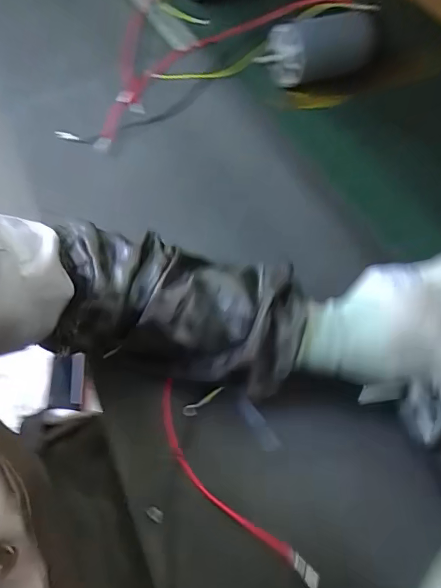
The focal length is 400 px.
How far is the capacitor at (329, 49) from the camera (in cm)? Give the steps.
Edges: (265, 51), (378, 28)
Real span ≈ 17.2 cm
Span in the image = √((378 − 265)² + (51 − 28)²) = 115 px
Depth = focal length × real span / span in the image = 400 × 17.2 / 115 = 59.8 cm
